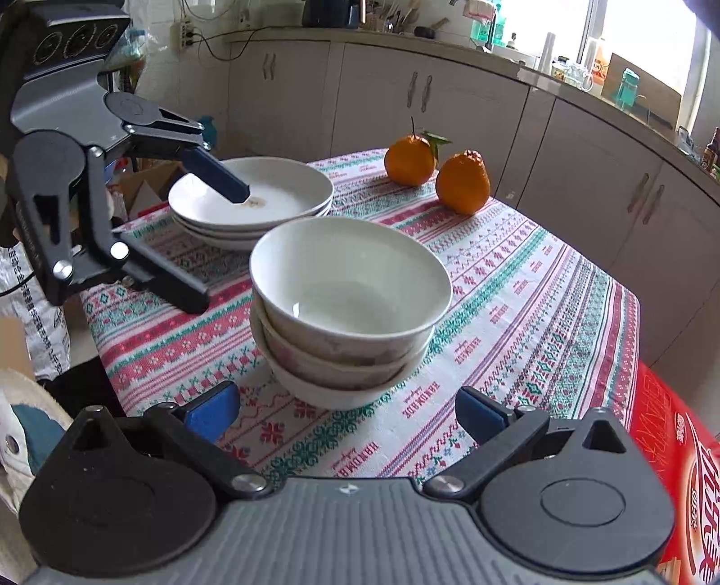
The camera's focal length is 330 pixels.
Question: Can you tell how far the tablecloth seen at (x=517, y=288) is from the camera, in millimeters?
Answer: 354

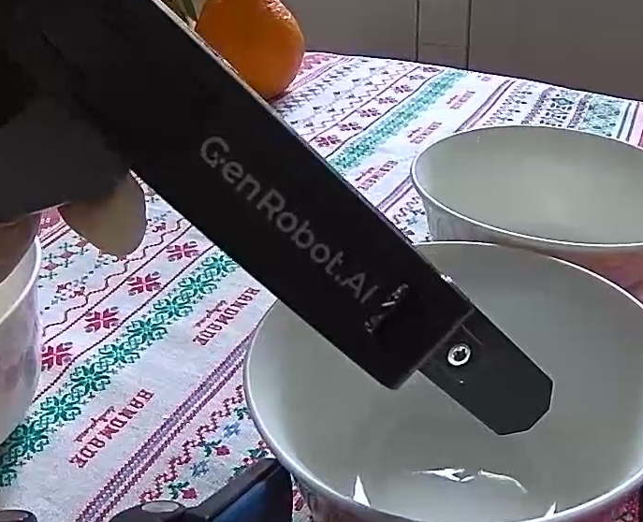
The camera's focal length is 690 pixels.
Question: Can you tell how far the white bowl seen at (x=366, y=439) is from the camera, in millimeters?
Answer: 171

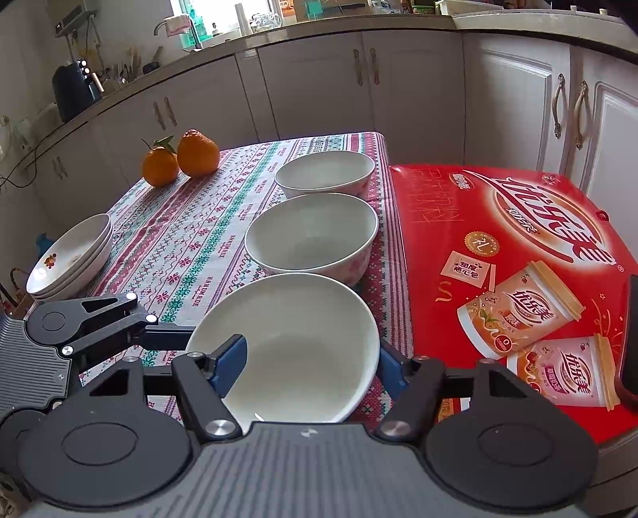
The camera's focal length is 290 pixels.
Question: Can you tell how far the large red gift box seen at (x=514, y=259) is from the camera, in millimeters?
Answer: 251

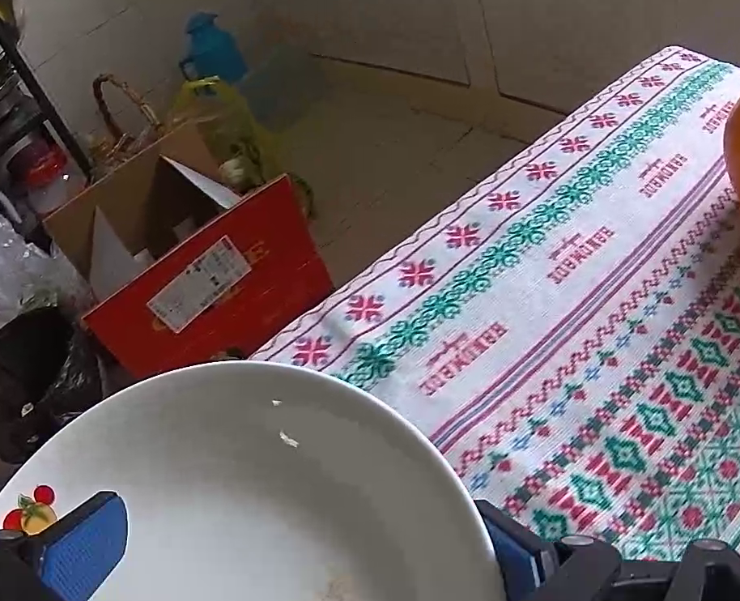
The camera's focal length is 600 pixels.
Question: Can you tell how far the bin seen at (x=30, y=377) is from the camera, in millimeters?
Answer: 865

